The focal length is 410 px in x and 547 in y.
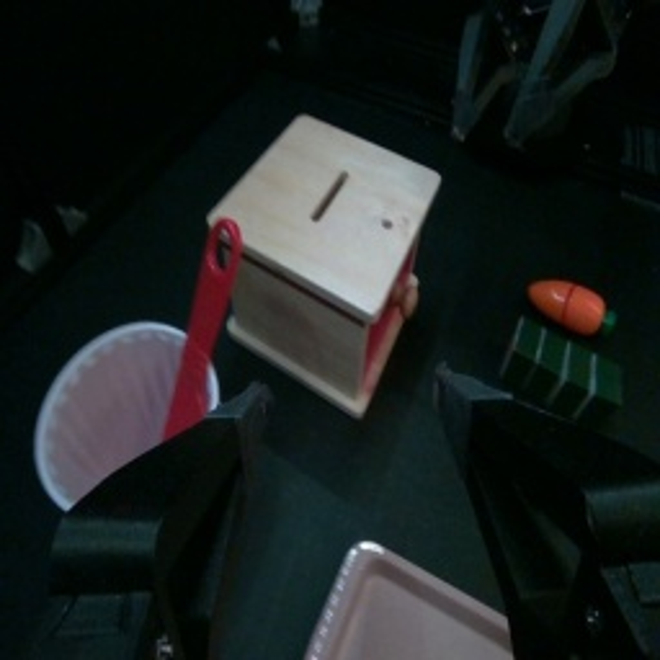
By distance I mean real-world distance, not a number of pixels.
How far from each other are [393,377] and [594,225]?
319 mm

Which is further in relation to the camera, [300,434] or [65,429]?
[300,434]

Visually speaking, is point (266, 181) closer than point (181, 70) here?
Yes

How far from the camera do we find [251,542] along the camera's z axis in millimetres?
299

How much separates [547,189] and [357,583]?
45.5 centimetres

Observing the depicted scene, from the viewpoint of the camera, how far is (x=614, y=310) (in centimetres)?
42.3

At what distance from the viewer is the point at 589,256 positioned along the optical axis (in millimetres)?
463

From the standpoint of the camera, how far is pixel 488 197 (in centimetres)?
51.4

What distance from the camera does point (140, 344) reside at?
0.910 feet

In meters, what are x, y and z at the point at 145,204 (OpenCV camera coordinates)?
(-0.229, -0.119, 0.496)

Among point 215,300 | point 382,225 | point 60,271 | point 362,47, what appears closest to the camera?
point 215,300

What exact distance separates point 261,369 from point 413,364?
0.142 m

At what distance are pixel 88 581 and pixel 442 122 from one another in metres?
0.617

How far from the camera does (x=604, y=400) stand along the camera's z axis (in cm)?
33.3

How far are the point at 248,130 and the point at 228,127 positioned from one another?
30 millimetres

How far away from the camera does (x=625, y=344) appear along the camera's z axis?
40.0cm

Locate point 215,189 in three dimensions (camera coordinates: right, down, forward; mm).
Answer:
(-148, -137, 513)

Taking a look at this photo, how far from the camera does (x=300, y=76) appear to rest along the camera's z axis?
0.663m

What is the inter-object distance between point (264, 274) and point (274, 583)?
17.5cm

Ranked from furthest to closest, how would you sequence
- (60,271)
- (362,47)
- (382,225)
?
(362,47), (60,271), (382,225)

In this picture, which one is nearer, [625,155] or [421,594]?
[421,594]

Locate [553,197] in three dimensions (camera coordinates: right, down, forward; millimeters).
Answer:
(286, -132, 518)

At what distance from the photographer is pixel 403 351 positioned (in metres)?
0.390
